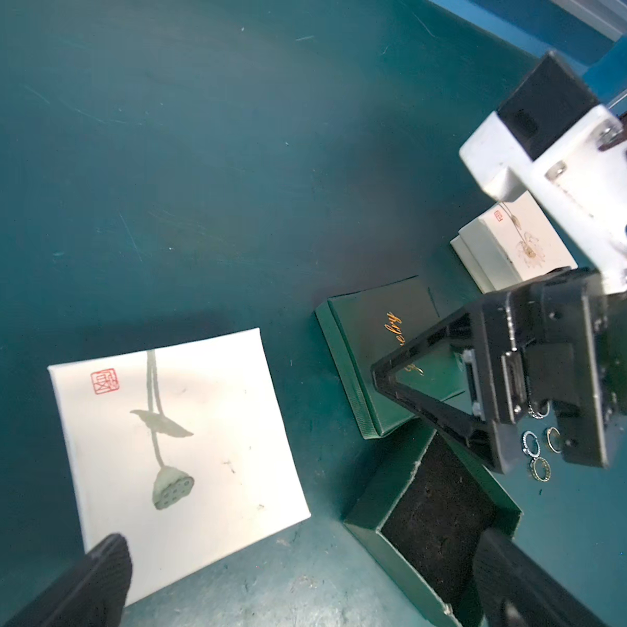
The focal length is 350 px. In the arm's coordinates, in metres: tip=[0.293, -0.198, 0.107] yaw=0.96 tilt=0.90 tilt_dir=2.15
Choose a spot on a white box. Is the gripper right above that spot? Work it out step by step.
White box: at (185, 477)
Going straight down, the gripper lands at: (244, 508)
Gap right in the picture ≈ -0.025 m
Gap up in the picture ≈ 0.011 m
Picture right, in the arm's axes = (cos(yaw), sin(yaw)) = (cos(0.96), sin(0.96)) = (0.574, 0.819)
Picture up, in the arm's axes = (-sin(yaw), cos(yaw)) = (-0.819, 0.574)
Move = gap right * picture right + gap up * picture up = -0.025 * (0.574, 0.819) + 0.011 * (-0.819, 0.574) = (-0.023, -0.014) m
Target = tip + move = (0.293, -0.198) + (-0.023, -0.014) = (0.270, -0.212) m
Length of the move = sqrt((-0.023)^2 + (-0.014)^2) = 0.027 m
Lined up (within 0.02 m)? 0.027 >= 0.02, so no
